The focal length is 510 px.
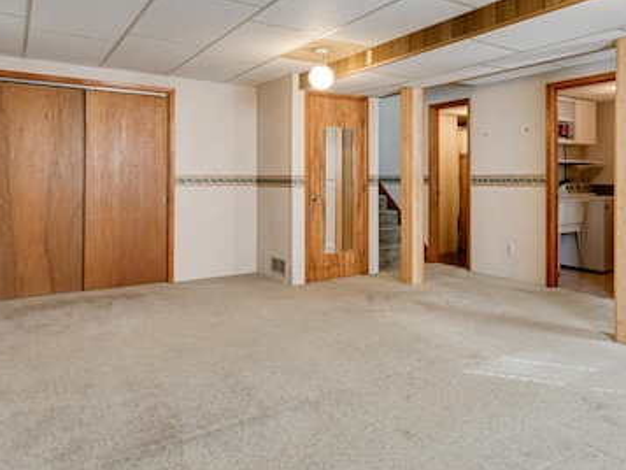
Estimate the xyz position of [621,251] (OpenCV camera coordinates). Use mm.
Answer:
(2301, 131, 3545)

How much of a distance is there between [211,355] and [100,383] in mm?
673

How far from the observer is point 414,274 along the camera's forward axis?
5737 mm

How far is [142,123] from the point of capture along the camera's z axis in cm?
607

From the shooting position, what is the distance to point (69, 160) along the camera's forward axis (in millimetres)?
5757

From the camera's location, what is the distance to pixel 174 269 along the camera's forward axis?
20.7 ft

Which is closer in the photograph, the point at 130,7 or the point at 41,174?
the point at 130,7

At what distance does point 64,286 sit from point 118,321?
1554 millimetres

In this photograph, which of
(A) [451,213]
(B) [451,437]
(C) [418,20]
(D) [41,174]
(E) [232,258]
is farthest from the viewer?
(A) [451,213]

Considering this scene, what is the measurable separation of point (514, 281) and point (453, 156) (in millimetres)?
2835

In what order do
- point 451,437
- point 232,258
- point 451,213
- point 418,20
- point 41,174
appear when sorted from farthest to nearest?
point 451,213 → point 232,258 → point 41,174 → point 418,20 → point 451,437

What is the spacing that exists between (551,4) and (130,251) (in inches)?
197

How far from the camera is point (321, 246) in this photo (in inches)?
244

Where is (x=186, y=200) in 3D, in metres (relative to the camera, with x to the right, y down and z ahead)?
(-1.43, -0.43, 6.33)

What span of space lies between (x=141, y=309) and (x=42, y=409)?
2.11 meters

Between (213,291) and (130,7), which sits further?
(213,291)

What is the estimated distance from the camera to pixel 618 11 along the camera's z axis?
9.25 ft

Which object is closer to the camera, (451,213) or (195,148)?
(195,148)

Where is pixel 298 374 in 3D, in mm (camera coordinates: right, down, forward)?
(-59, 829, 3236)

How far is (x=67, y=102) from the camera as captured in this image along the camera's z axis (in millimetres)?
5713

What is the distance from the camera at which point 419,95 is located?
18.5 feet

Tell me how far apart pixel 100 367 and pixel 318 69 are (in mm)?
2947

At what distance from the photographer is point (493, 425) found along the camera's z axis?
2.44 metres
